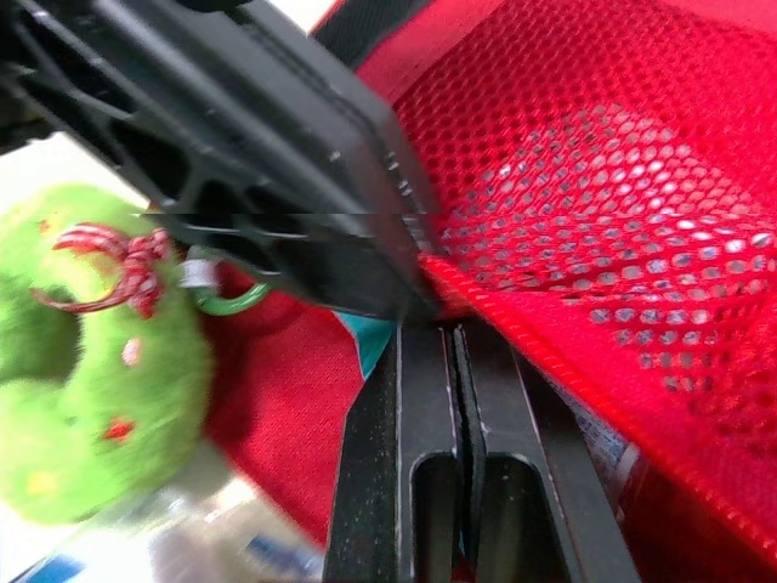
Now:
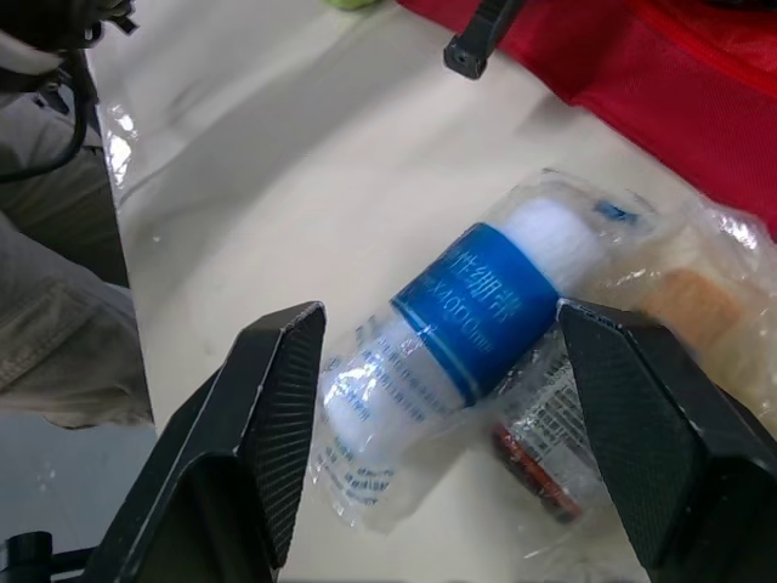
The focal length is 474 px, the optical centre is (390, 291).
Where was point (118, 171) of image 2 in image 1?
out of view
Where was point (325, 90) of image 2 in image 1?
out of view
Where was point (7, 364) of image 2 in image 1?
out of view
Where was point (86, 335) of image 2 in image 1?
out of view
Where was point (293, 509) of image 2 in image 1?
on the gripper
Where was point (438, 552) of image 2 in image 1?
out of view
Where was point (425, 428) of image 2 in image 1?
out of view
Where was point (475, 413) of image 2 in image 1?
out of view
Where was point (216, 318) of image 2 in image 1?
out of view
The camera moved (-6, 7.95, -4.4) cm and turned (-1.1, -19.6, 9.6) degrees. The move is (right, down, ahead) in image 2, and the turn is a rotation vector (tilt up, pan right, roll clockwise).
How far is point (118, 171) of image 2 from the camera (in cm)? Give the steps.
In image 1: out of view, so can't triangulate
Estimated depth ≈ 29.0 cm
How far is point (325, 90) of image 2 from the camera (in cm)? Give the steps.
In image 1: out of view, so can't triangulate
Estimated depth ≈ 22.3 cm
